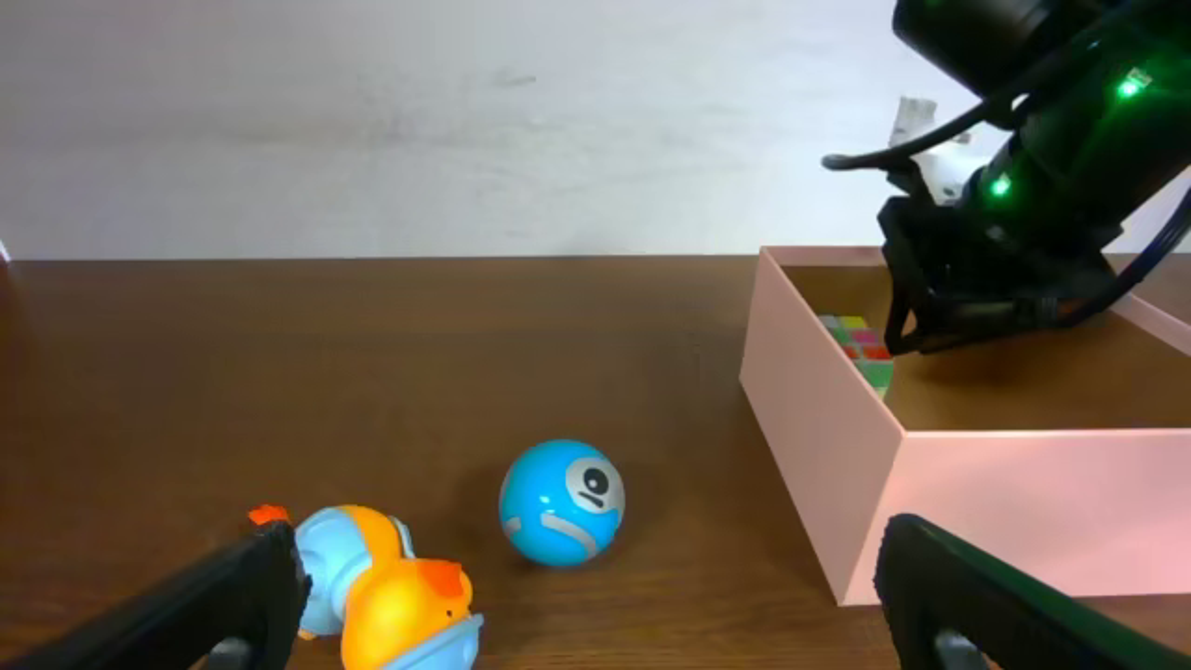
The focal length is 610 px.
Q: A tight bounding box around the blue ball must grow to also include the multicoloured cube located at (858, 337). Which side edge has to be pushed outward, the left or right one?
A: Right.
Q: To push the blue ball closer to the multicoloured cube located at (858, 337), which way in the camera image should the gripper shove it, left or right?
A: Right.
